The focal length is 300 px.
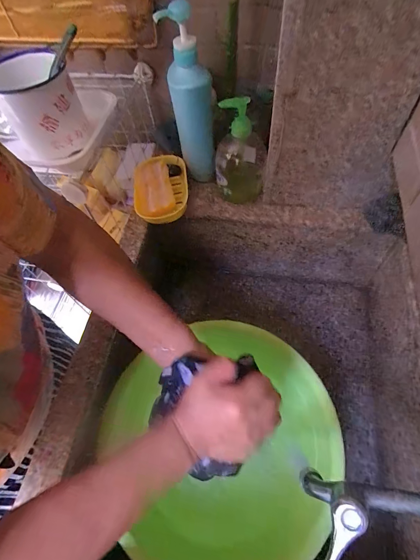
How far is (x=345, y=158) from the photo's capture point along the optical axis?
0.450m

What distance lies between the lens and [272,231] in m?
0.563

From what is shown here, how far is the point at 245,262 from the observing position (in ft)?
2.218

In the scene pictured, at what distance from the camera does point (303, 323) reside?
2.177ft

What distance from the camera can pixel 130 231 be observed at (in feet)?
1.727

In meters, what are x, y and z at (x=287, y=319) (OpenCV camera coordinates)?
(0.174, 0.088, 0.672)

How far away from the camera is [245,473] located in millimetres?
529

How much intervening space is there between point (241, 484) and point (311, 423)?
0.549ft

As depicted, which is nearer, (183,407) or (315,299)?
(183,407)

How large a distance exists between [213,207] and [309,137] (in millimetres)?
190

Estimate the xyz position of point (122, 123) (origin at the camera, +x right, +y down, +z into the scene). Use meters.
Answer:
(-0.189, -0.339, 0.648)

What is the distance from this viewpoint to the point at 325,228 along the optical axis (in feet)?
1.740

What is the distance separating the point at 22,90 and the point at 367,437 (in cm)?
74.1

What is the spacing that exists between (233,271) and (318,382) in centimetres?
32.0

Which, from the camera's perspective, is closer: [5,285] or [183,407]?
[5,285]

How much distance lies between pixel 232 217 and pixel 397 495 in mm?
427

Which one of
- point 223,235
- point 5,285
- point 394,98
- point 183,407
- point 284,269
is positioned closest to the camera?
point 5,285

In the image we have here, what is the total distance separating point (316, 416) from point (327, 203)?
351 mm

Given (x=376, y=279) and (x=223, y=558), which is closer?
(x=223, y=558)

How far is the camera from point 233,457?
0.323m

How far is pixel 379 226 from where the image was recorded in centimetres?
50.7

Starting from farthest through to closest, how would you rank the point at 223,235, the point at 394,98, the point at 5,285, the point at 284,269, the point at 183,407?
the point at 284,269, the point at 223,235, the point at 394,98, the point at 183,407, the point at 5,285

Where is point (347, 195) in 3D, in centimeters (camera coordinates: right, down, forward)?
(22.9, -14.0, 49.8)
